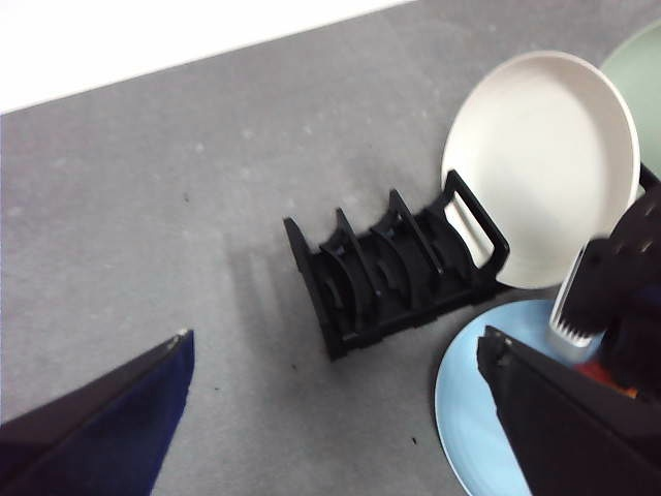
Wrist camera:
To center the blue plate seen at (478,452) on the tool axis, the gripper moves 114 millimetres to the right and 217 millimetres down.
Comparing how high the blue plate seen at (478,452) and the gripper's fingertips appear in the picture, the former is lower.
